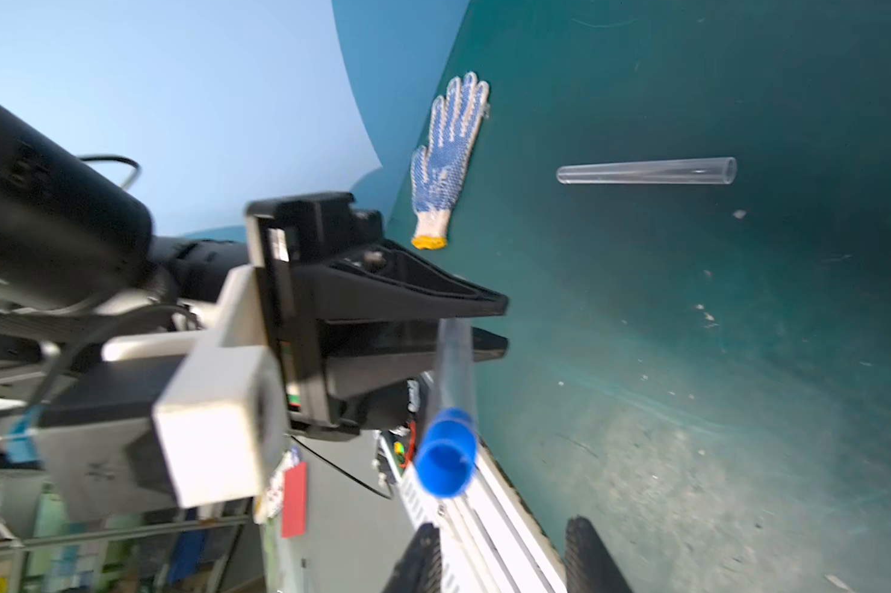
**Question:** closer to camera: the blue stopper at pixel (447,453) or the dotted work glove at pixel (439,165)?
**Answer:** The blue stopper is closer.

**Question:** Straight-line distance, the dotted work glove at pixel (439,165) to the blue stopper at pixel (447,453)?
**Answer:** Around 47 centimetres, point to point.

